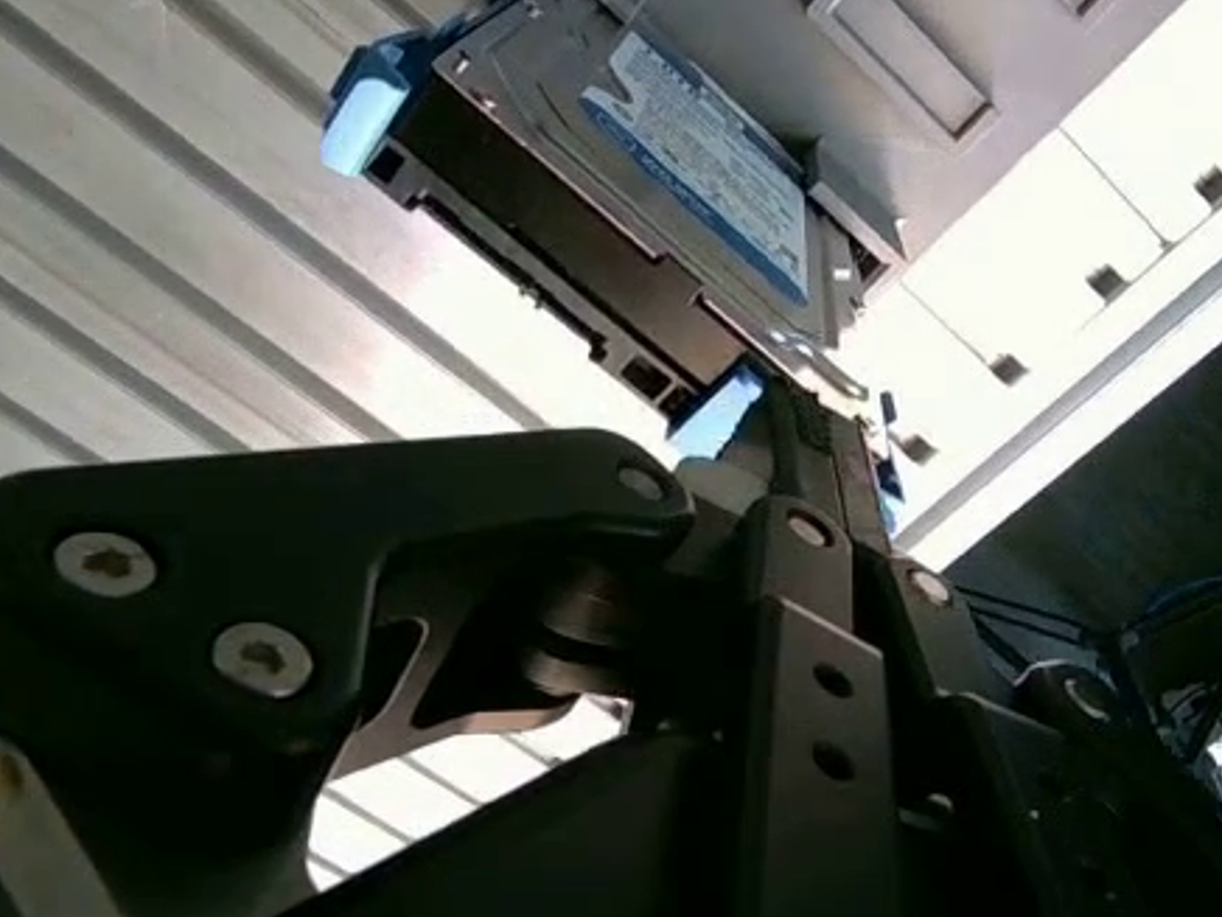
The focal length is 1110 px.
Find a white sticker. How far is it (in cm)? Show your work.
Pixel: (696, 141)
Edges: (612, 65), (805, 244)
Span in pixels = sqrt((805 - 612)^2 + (244 - 65)^2) = 263 px
True span: about 5.7 cm
Distance from the camera = focal length * true span / span in pixels = 1110 * 5.7 / 263 = 24.1 cm
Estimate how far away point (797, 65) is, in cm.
30.2
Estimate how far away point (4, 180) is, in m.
0.33
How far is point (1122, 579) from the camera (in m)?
1.34
